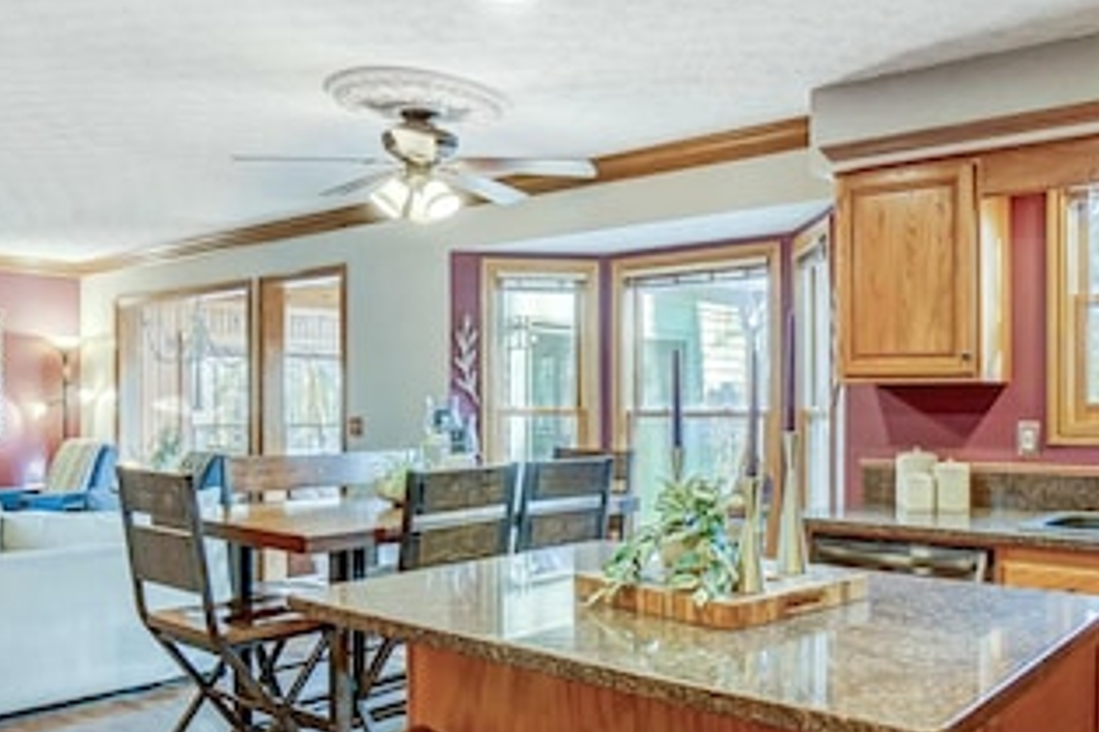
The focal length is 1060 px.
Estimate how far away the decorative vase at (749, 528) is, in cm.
191.6
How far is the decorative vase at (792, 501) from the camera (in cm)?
199.9
